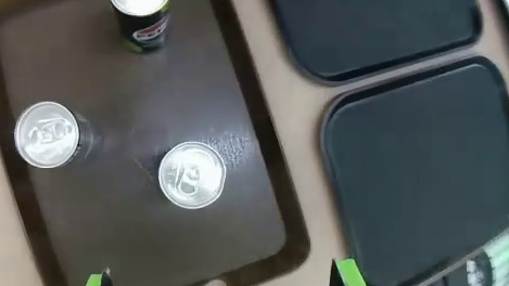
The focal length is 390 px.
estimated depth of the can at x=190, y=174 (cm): 30.0
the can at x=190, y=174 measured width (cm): 5.2
